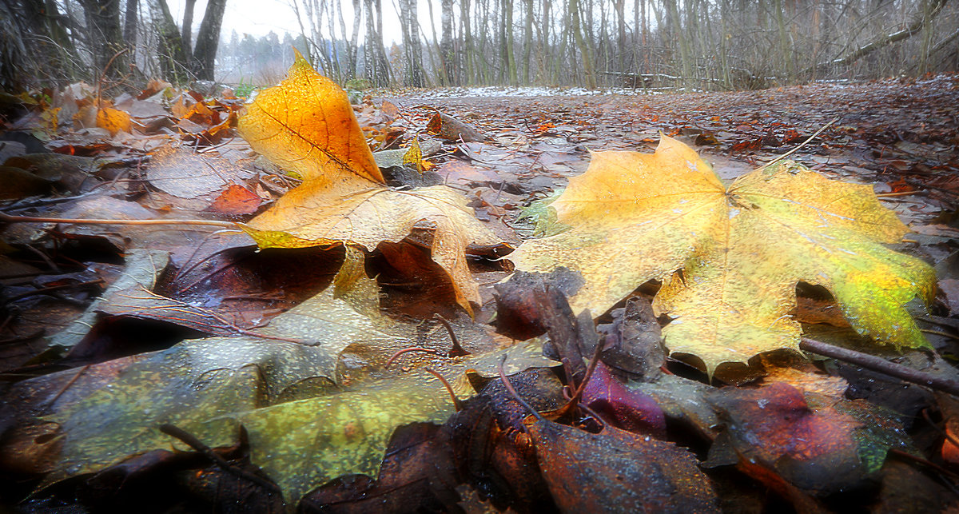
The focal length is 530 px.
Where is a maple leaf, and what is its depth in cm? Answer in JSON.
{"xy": [730, 250], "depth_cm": 19.2}
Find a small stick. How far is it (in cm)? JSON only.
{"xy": [215, 456], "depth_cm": 11.9}
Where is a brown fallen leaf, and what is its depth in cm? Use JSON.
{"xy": [347, 182], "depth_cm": 22.3}
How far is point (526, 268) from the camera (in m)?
0.190
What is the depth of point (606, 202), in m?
0.209
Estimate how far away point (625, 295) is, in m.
0.174
